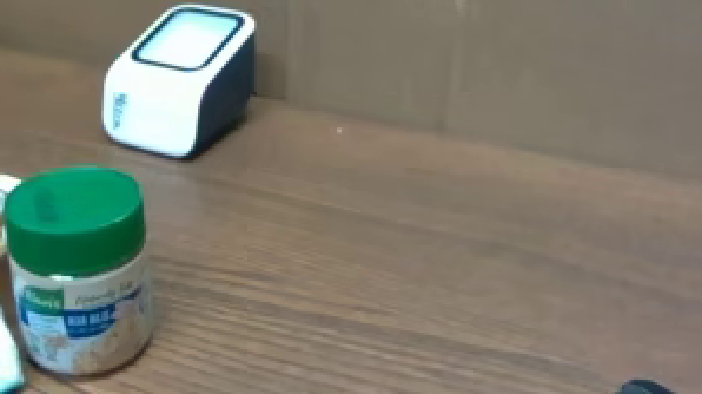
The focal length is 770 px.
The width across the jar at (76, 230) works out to six centimetres.
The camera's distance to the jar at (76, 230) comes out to thirty-four centimetres.
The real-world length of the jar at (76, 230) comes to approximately ten centimetres.
